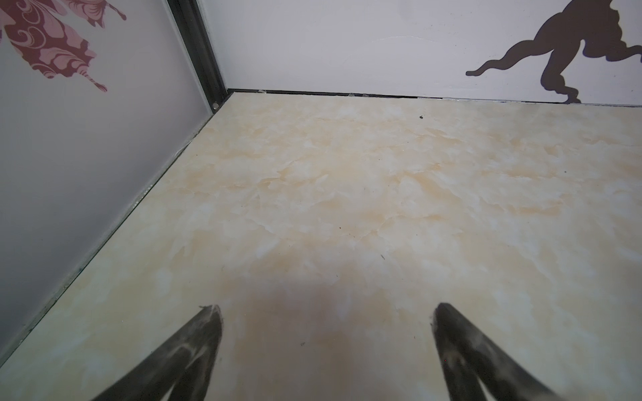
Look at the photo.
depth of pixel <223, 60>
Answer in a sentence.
It's roughly 16.3 inches from the lens.
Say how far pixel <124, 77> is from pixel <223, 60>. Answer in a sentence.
They're about 6.7 inches apart.
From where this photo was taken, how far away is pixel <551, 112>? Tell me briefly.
Roughly 13.3 inches.
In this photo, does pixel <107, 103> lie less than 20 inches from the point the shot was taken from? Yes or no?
yes
